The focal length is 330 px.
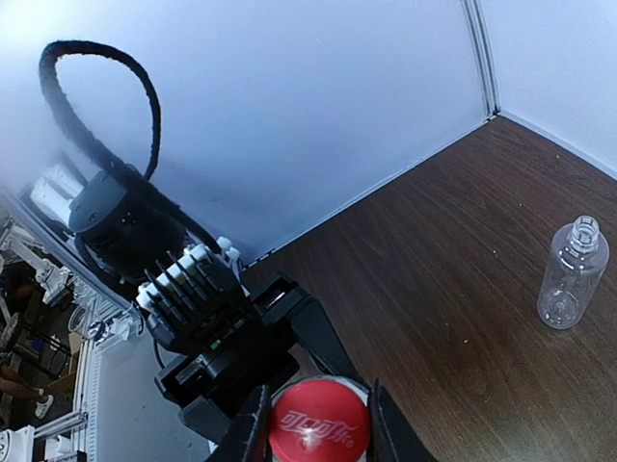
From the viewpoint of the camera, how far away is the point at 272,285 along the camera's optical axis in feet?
0.60

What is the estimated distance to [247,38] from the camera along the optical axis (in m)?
0.47

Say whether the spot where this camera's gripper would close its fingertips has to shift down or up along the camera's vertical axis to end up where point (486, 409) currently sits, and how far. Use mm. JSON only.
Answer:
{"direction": "down", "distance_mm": 163}

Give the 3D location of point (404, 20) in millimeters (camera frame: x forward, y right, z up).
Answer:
(534, 178, 409)

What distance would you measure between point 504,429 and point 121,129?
712mm

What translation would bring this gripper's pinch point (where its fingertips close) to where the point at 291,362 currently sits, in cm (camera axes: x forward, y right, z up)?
(8.3, -1.4, -2.1)

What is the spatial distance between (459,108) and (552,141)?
23.8cm

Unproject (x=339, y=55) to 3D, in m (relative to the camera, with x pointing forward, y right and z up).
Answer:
(0.540, 0.048, 0.318)

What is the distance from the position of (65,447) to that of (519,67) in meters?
1.35

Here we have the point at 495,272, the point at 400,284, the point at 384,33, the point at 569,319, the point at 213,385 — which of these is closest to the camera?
the point at 213,385

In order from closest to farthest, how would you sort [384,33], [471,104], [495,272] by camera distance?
[495,272]
[384,33]
[471,104]

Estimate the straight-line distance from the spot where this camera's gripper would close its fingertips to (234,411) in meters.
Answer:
0.08

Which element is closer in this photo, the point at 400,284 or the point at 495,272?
the point at 495,272

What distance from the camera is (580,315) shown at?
303mm

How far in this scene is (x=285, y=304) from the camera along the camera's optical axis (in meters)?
0.17

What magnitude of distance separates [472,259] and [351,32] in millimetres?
447

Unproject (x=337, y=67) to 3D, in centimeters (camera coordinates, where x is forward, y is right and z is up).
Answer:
(55.2, 4.5, 29.7)

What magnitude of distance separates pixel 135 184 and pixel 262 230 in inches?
20.56

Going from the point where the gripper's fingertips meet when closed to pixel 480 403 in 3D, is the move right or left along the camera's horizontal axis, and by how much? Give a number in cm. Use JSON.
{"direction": "right", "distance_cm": 20.2}

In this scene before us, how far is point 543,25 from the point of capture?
41.1cm

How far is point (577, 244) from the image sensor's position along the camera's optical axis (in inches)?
9.69

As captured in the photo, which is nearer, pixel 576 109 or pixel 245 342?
pixel 245 342

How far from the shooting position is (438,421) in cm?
33.3

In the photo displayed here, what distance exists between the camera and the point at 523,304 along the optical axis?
37.8cm

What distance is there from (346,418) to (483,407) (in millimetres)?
352

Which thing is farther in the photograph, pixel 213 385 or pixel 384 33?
pixel 384 33

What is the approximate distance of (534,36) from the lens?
44.7cm
